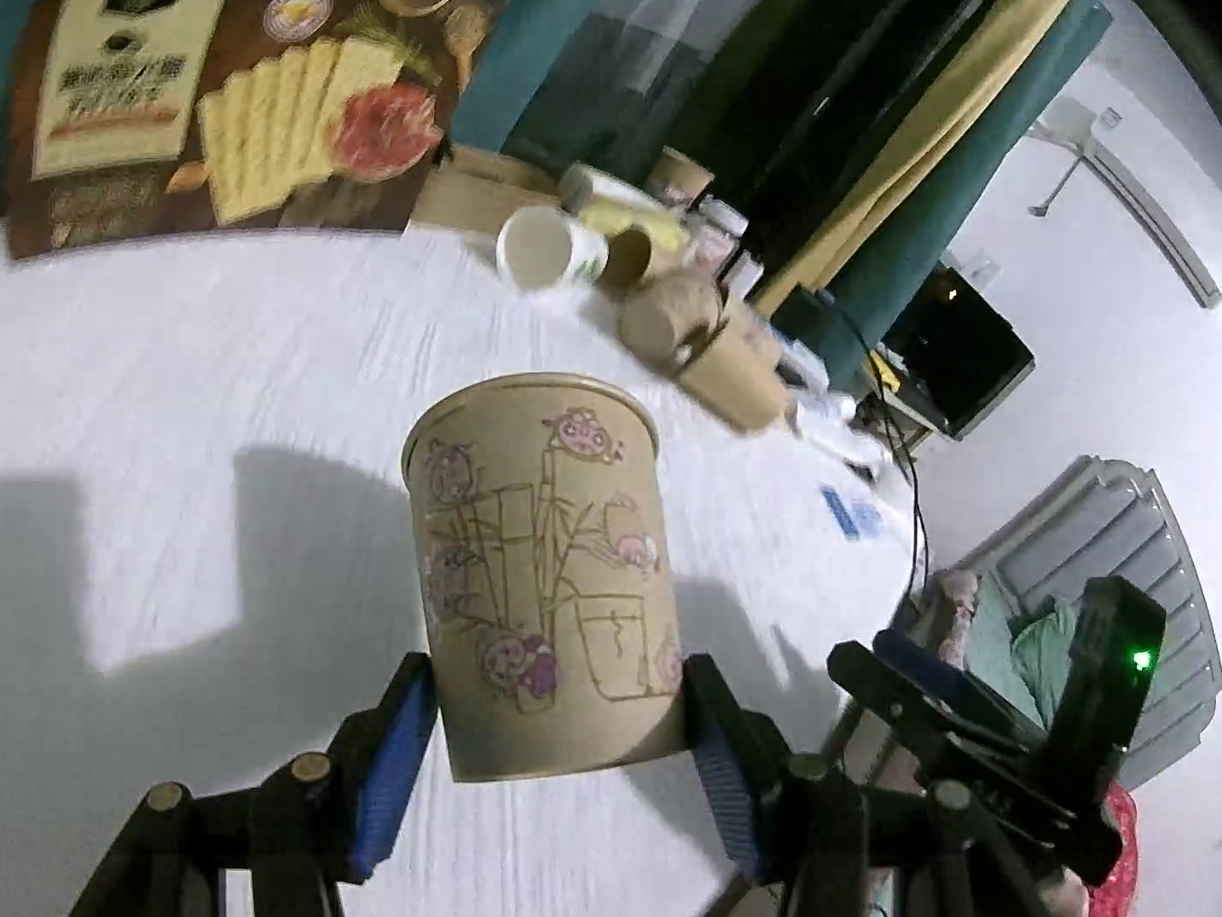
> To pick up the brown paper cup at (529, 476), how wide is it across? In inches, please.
about 2 inches
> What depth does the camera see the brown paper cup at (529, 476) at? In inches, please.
about 4 inches
